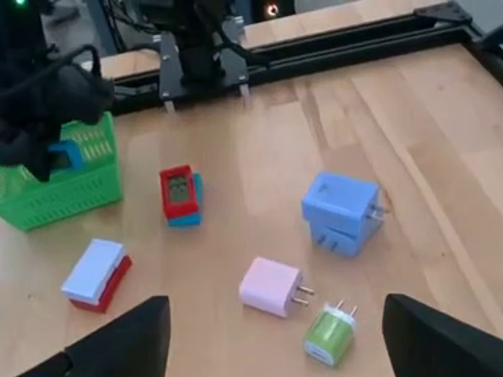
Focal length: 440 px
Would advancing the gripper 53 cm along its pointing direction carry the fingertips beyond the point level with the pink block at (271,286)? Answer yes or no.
Yes

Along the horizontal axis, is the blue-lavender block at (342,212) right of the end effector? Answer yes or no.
Yes

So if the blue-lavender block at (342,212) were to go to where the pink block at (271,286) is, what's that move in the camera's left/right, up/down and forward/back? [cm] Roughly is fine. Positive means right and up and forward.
[-6, -6, 0]

